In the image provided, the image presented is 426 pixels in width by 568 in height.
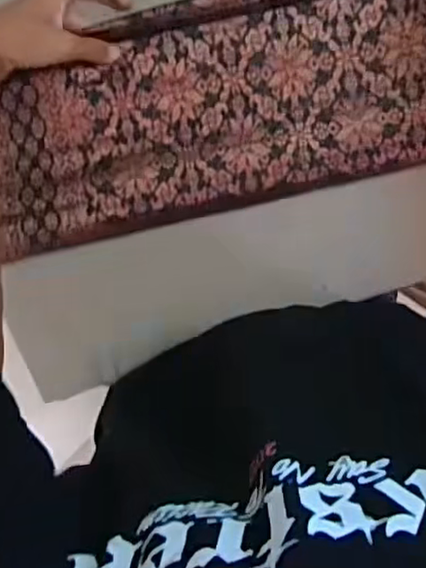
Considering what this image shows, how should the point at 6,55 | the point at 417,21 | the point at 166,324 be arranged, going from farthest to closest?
the point at 166,324
the point at 417,21
the point at 6,55

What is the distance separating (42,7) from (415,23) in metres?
0.310

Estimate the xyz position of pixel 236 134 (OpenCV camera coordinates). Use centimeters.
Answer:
(2.1, -13.2, 56.0)

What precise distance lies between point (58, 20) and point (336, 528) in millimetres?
418

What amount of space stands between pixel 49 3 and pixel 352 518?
0.435m

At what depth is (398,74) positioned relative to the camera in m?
0.544

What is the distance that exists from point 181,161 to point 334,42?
0.169m

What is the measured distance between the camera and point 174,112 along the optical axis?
561 mm

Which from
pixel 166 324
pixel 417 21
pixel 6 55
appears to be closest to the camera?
pixel 6 55

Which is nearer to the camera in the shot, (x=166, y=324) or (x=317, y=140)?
(x=317, y=140)

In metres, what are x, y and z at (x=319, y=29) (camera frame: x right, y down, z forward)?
(0.092, -0.220, 0.540)

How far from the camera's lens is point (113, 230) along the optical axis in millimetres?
577

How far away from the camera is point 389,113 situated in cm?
54.8

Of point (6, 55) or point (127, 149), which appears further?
point (127, 149)

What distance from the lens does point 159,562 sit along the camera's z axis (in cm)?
29.8

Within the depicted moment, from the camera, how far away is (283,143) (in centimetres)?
55.7

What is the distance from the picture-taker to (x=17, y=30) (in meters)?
0.480

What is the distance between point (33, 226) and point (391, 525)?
40.4 cm

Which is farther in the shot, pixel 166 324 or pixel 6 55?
pixel 166 324

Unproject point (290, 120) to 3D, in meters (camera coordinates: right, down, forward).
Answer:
(0.069, -0.144, 0.556)

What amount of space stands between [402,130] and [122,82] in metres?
0.248

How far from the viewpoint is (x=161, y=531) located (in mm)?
319

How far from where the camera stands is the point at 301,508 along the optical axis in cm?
29.1
